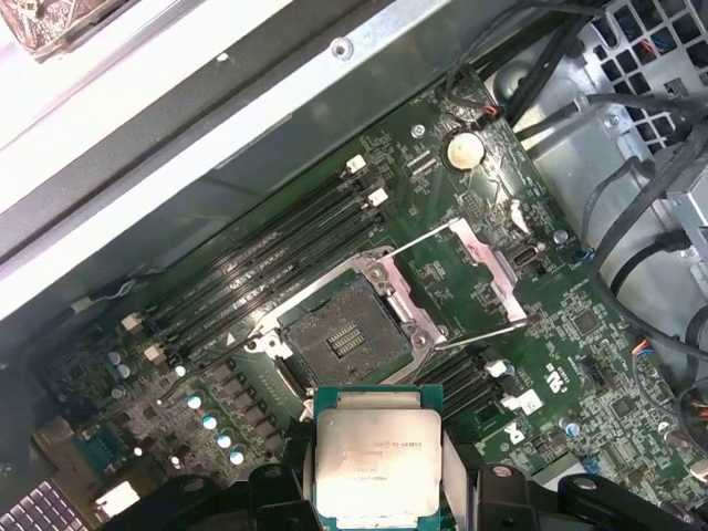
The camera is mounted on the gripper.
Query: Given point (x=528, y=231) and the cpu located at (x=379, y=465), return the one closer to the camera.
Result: the cpu located at (x=379, y=465)
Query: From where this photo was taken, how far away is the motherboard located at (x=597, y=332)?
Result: around 10.2 inches
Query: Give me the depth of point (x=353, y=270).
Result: around 9.8 inches
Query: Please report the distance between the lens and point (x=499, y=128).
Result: around 9.6 inches
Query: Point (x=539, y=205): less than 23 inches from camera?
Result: yes
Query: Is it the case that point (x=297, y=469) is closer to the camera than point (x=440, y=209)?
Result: yes
